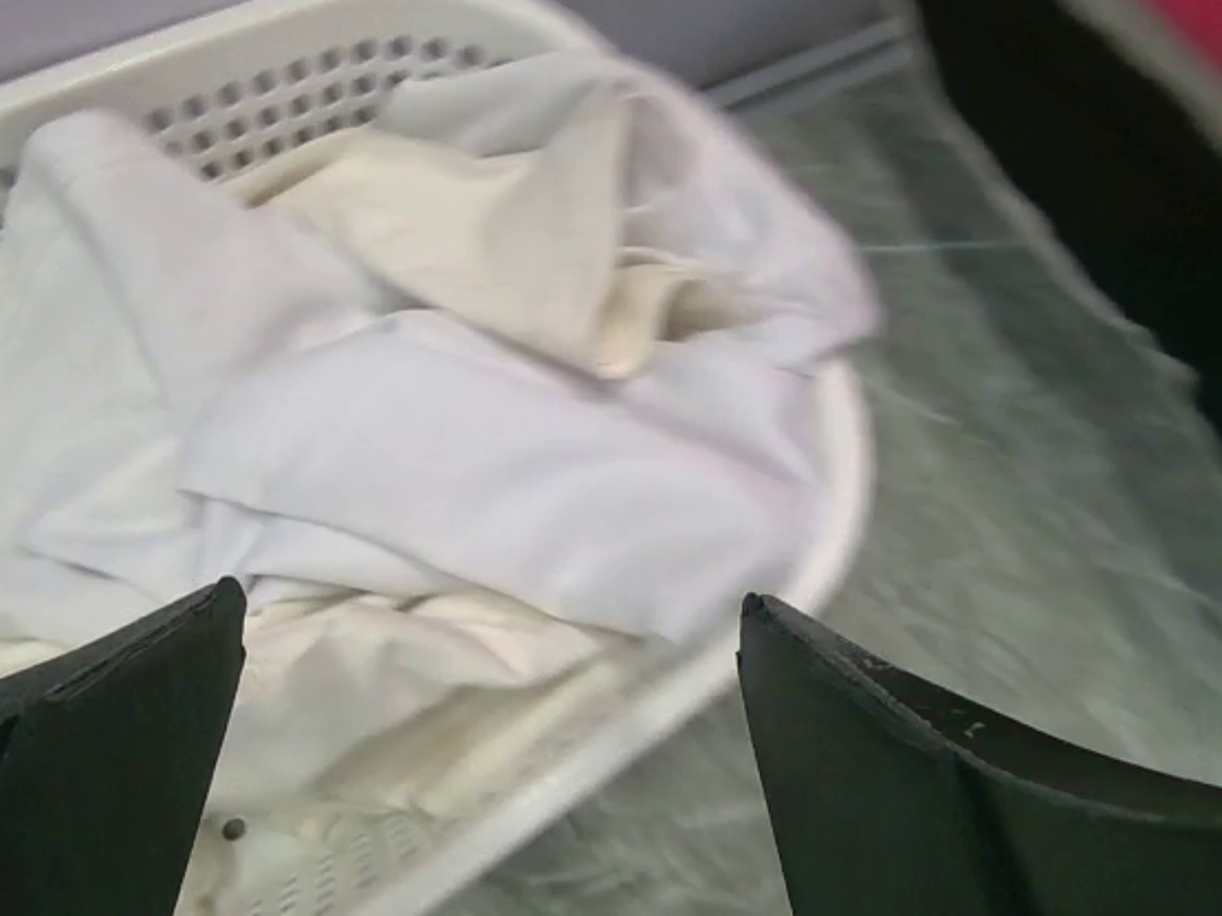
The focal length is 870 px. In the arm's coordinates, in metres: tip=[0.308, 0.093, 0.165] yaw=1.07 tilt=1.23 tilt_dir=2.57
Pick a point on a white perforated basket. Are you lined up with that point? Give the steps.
White perforated basket: at (249, 82)
Going straight down, the gripper lands at: (443, 666)
Offset right in the image: about -0.067 m
Offset up in the image: about 0.177 m
Image right, in the arm's axes = (cos(yaw), sin(yaw)) = (cos(1.07), sin(1.07)) = (0.480, 0.877)
Image up, in the arm's axes = (-sin(yaw), cos(yaw)) = (-0.877, 0.480)
Move = offset right * image right + offset up * image up = -0.067 * (0.480, 0.877) + 0.177 * (-0.877, 0.480) = (-0.187, 0.026) m
Target = tip + move = (0.308, 0.093) + (-0.187, 0.026) = (0.121, 0.119) m
Length of the move = sqrt((-0.187)^2 + 0.026^2) = 0.189 m
Lined up (within 0.02 m)? 0.189 >= 0.02, so no
